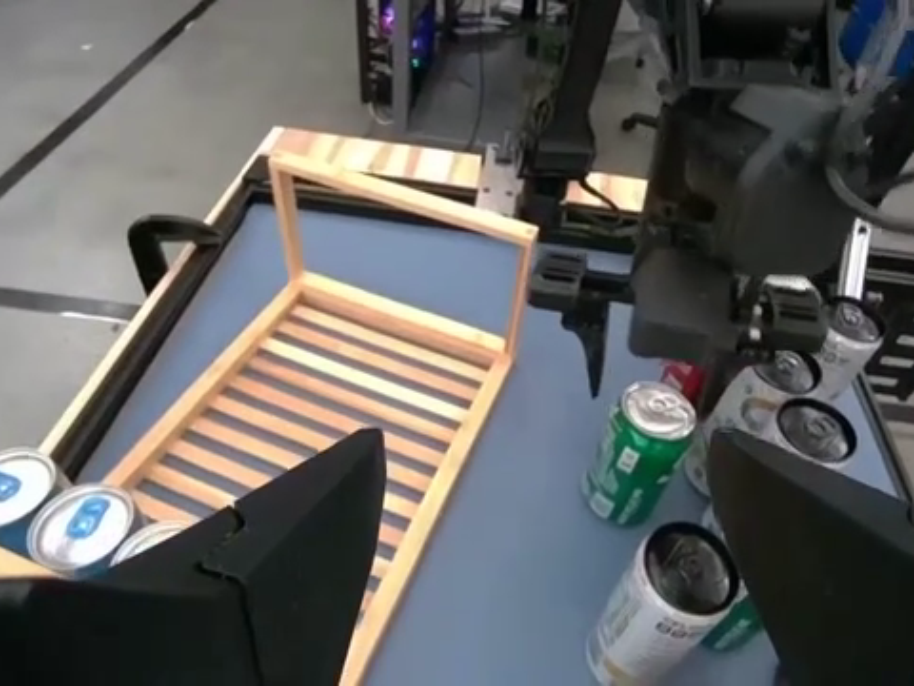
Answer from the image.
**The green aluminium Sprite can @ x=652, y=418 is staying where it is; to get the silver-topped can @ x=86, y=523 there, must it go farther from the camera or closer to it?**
farther

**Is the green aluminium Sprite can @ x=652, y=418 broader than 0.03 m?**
yes

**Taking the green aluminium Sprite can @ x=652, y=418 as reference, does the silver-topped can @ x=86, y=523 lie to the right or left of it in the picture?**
left

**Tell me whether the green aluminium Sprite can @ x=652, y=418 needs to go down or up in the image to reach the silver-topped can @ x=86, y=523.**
down

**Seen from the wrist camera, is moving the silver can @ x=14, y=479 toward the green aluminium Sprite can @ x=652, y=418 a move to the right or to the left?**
right

